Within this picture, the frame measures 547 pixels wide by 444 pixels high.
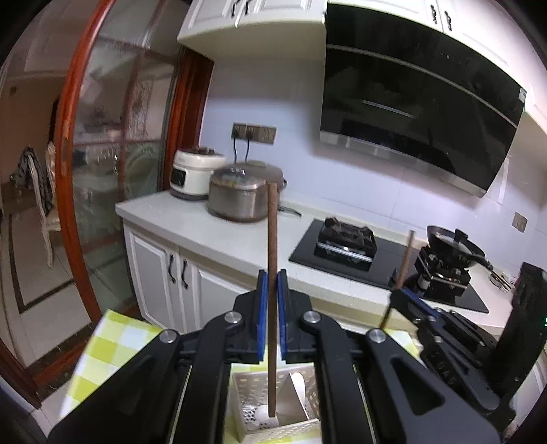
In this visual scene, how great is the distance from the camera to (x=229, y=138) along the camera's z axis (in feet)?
3.650

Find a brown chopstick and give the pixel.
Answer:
(272, 239)

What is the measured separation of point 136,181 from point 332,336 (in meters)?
1.260

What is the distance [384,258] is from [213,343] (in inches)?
30.87

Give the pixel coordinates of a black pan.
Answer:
(451, 241)

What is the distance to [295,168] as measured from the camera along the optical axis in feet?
3.418

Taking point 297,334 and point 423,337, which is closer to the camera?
point 297,334

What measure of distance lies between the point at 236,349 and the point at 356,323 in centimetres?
58.1

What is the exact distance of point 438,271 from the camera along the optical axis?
588 millimetres

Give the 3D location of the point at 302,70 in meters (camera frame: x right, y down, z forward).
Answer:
(0.152, -0.794, 0.868)

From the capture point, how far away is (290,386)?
0.218 metres

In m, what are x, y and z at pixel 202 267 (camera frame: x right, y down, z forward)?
(-0.234, 0.140, 0.664)

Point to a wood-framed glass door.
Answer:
(102, 171)

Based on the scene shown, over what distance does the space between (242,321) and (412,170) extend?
107.0cm

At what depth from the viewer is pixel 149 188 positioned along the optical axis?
1.125 m

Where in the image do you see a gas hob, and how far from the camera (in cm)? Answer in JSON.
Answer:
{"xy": [345, 241], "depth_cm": 69.4}

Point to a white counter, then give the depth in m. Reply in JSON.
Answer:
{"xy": [205, 231], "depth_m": 0.684}

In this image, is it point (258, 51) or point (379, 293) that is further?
point (258, 51)

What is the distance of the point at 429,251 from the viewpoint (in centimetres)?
69.0

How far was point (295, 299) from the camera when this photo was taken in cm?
9.2

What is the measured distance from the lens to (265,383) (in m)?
0.223

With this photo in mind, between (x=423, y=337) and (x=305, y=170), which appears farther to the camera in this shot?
(x=305, y=170)

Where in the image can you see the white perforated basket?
(293, 427)
